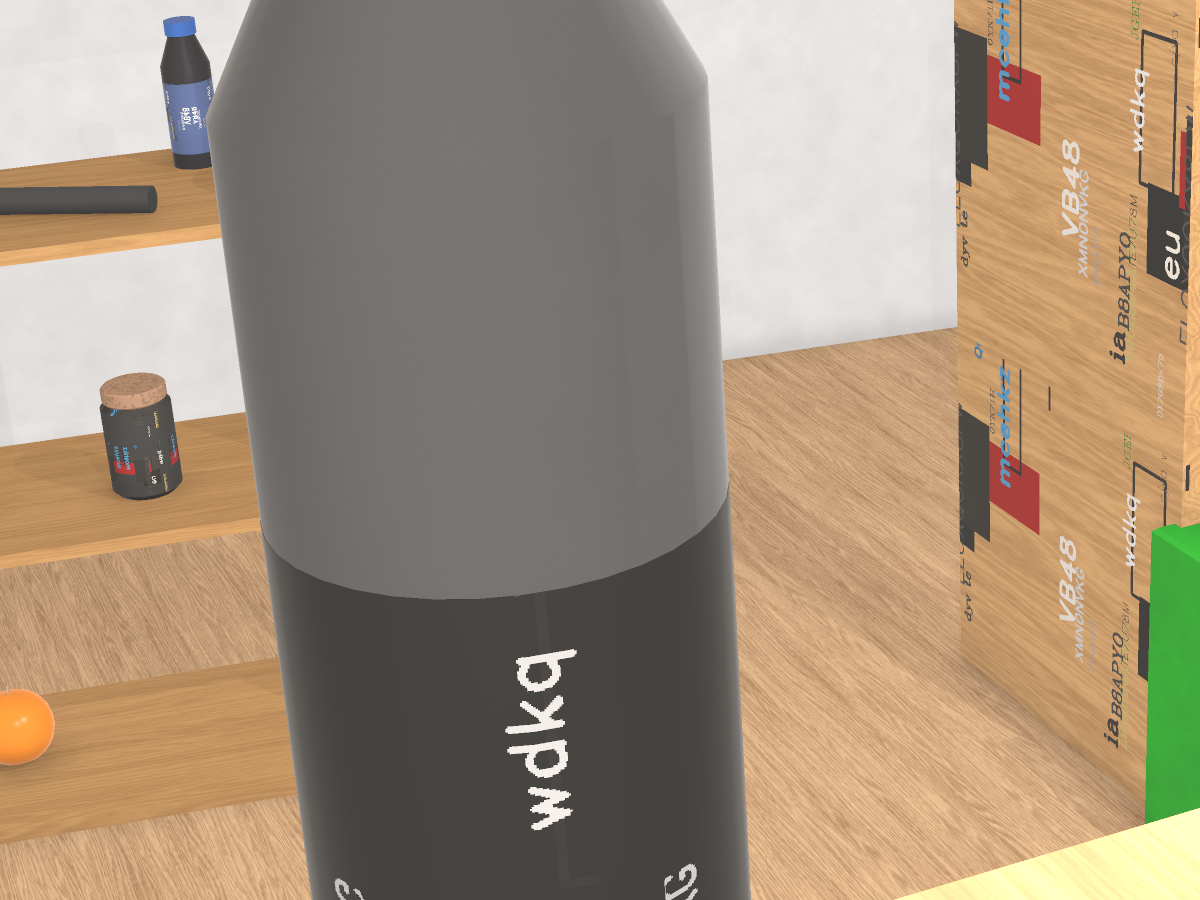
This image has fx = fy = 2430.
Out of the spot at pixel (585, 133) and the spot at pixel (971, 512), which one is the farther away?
The spot at pixel (971, 512).
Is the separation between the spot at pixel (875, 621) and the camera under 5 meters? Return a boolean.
True
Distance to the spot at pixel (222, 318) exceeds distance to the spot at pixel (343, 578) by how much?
Approx. 2.80 meters.
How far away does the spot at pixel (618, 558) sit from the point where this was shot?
Approx. 0.42 meters.
